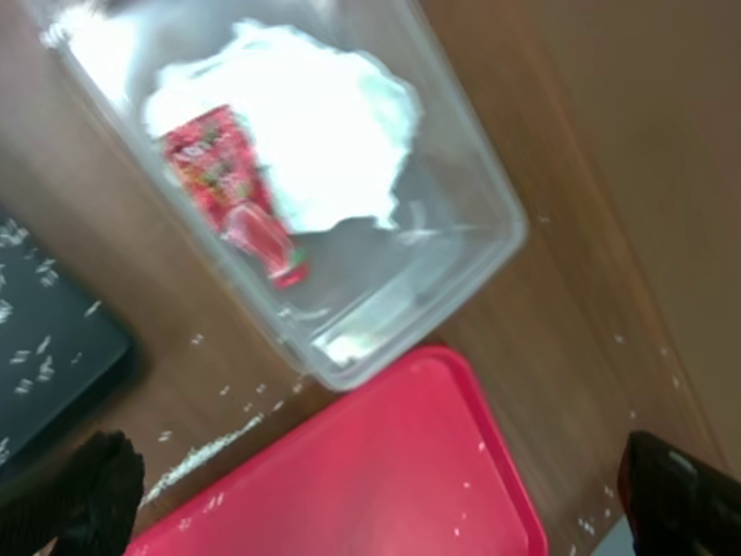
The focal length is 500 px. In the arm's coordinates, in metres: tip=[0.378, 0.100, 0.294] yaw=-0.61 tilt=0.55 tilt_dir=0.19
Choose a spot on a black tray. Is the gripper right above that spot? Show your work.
Black tray: pixel (71, 352)
Spot straight below the gripper: (215, 294)
Error right in the image: about -0.097 m
Error up in the image: about -0.038 m
Image right, in the arm's axes = (cos(yaw), sin(yaw)) = (cos(-0.61), sin(-0.61)) = (0.820, -0.573)
Image up, in the arm's axes = (-sin(yaw), cos(yaw)) = (0.573, 0.820)
Move = error right * image right + error up * image up = -0.097 * (0.820, -0.573) + (-0.038) * (0.573, 0.820) = (-0.101, 0.024) m
Goal = tip + move = (0.378, 0.100) + (-0.101, 0.024) = (0.277, 0.124) m
Length of the move = sqrt((-0.101)^2 + 0.024^2) = 0.104 m
Lined up (within 0.02 m)? 0.104 >= 0.02, so no
